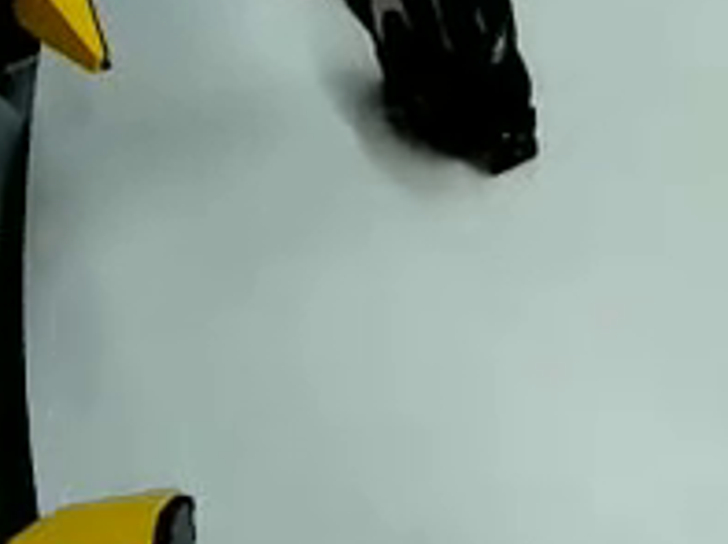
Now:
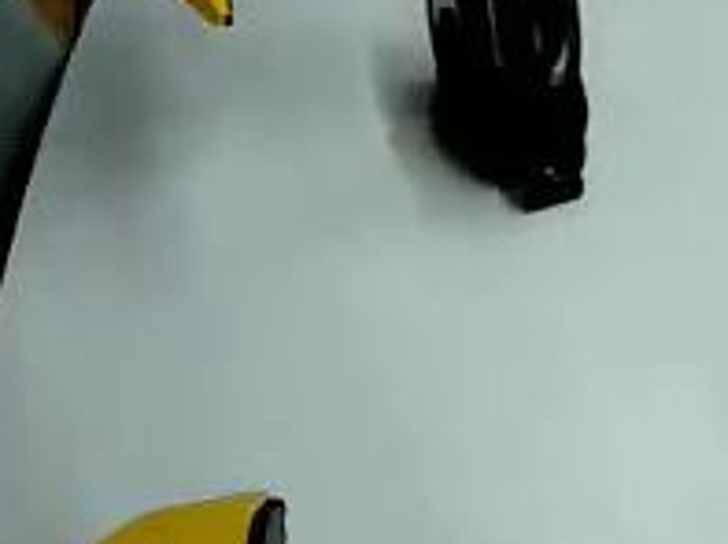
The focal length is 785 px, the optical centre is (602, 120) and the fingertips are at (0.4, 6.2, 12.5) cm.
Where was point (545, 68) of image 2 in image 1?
[488, 47]
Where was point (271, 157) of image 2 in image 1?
[248, 171]
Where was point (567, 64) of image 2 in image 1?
[505, 44]
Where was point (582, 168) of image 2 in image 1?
[535, 130]
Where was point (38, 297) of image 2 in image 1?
[52, 348]
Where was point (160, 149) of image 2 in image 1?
[139, 185]
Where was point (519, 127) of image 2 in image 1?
[474, 102]
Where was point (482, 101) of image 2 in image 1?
[437, 84]
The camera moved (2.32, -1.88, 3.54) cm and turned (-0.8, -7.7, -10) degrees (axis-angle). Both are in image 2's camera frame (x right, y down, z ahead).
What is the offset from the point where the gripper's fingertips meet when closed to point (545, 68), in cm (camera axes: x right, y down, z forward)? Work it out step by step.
Match in image 1: (488, 47)
Lens distortion: small
With the camera's turn undone = (488, 47) rotated by (0.8, 7.7, 10) degrees = (609, 27)
Parallax in x = 609 - 545 = 64 px
Pixels from centre = 609 - 602 = 7 px
Depth = (focal length * move right - pixels from centre * move ahead) / parallax = (785 * 2.32 - 7 * 3.54) / 64 = (1821.2 - 24.78) / 64 = 1796.42 / 64 = 28.1 cm
Right of the camera = (x - centre x) * depth / focal length = (545 - 602) * 28.1 / 785 = -2.0 cm
Down from the camera = (y - centre y) * depth / focal length = (68 - 120) * 28.1 / 785 = -1.9 cm
Offset = (right, down, depth) - fingertips = (-2.0, -1.9, 28.1) - (0.4, 6.2, 12.5) = (-2.4, -8.1, 15.6) cm
Is that point where the fingertips would close? no
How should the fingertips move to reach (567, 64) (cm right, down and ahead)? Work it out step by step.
Match in image 1: (505, 44)
Lens distortion: small
With the camera's turn undone = (505, 44) rotated by (0.8, 7.7, 10) degrees = (626, 27)
Parallax in x = 626 - 567 = 59 px
Pixels from centre = 626 - 602 = 24 px
Depth = (focal length * move right - pixels from centre * move ahead) / parallax = (785 * 2.32 - 24 * 3.54) / 59 = (1821.2 - 84.96) / 59 = 1736.24 / 59 = 29.4 cm
Right of the camera = (x - centre x) * depth / focal length = (567 - 602) * 29.4 / 785 = -1.3 cm
Down from the camera = (y - centre y) * depth / focal length = (64 - 120) * 29.4 / 785 = -2.1 cm
Offset = (right, down, depth) - fingertips = (-1.3, -2.1, 29.4) - (0.4, 6.2, 12.5) = (-1.7, -8.3, 16.9) cm
Is that point where the fingertips would close? no
